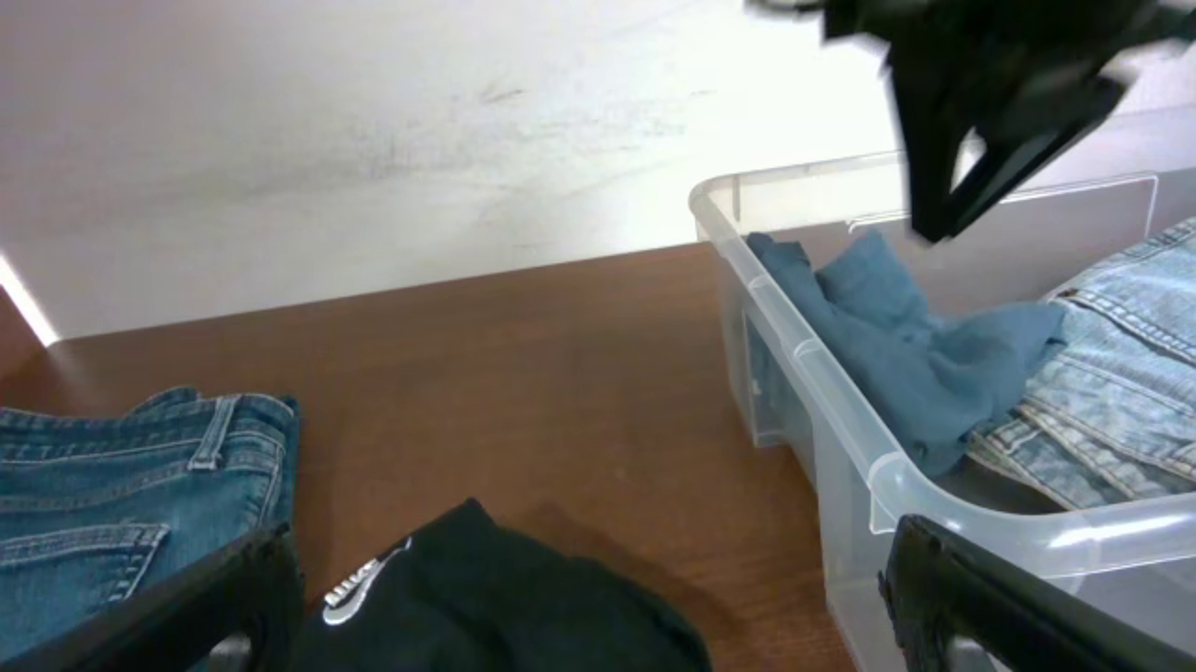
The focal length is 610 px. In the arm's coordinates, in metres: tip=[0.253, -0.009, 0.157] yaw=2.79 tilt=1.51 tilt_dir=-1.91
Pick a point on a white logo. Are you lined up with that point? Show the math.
White logo: pixel (346, 598)
Going straight down, the gripper lands: below the image
Error right in the image ≈ -0.113 m
Error up in the image ≈ 0.085 m
Image right, in the arm's axes = (cos(yaw), sin(yaw)) = (cos(2.79), sin(2.79)) = (-0.939, 0.344)
Image up, in the arm's axes = (-sin(yaw), cos(yaw)) = (-0.344, -0.939)
Move = error right × image right + error up × image up = -0.113 × (-0.939, 0.344) + 0.085 × (-0.344, -0.939) = (0.077, -0.119) m
Goal = tip + move = (0.253, -0.009) + (0.077, -0.119) = (0.330, -0.128) m
Length of the move = √(0.077² + (-0.119)²) = 0.142 m
Lined up (within 0.02 m)? 0.142 ≥ 0.02, so no
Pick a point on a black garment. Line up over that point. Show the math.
Black garment: pixel (479, 603)
Going straight down, the gripper lands: below the image
Error right in the image ≈ -0.064 m
Error up in the image ≈ 0.088 m
Image right, in the arm's axes = (cos(yaw), sin(yaw)) = (cos(2.79), sin(2.79)) = (-0.939, 0.344)
Image up, in the arm's axes = (-sin(yaw), cos(yaw)) = (-0.344, -0.939)
Move = error right × image right + error up × image up = -0.064 × (-0.939, 0.344) + 0.088 × (-0.344, -0.939) = (0.030, -0.105) m
Goal = tip + move = (0.253, -0.009) + (0.030, -0.105) = (0.283, -0.114) m
Length of the move = √(0.030² + (-0.105)²) = 0.109 m
Already lined up (within 0.02 m)? 0.109 ≥ 0.02, so no
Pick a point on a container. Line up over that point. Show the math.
Container: pixel (1110, 551)
Going straight down, the gripper lands: below the image
Error right in the image ≈ 0.103 m
Error up in the image ≈ 0.021 m
Image right, in the arm's axes = (cos(yaw), sin(yaw)) = (cos(2.79), sin(2.79)) = (-0.939, 0.344)
Image up, in the arm's axes = (-sin(yaw), cos(yaw)) = (-0.344, -0.939)
Move = error right × image right + error up × image up = 0.103 × (-0.939, 0.344) + 0.021 × (-0.344, -0.939) = (-0.104, 0.016) m
Goal = tip + move = (0.253, -0.009) + (-0.104, 0.016) = (0.149, 0.007) m
Length of the move = √((-0.104)² + 0.016²) = 0.105 m
Already lined up (within 0.02 m)? 0.105 ≥ 0.02, so no
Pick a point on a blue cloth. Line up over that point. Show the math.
Blue cloth: pixel (940, 370)
Going straight down, the gripper lands: below the image
Error right in the image ≈ 0.151 m
Error up in the image ≈ 0.178 m
Image right, in the arm's axes = (cos(yaw), sin(yaw)) = (cos(2.79), sin(2.79)) = (-0.939, 0.344)
Image up, in the arm's axes = (-sin(yaw), cos(yaw)) = (-0.344, -0.939)
Move = error right × image right + error up × image up = 0.151 × (-0.939, 0.344) + 0.178 × (-0.344, -0.939) = (-0.203, -0.115) m
Goal = tip + move = (0.253, -0.009) + (-0.203, -0.115) = (0.050, -0.124) m
Length of the move = √((-0.203)² + (-0.115)²) = 0.233 m
Already lined up (within 0.02 m)? 0.233 ≥ 0.02, so no
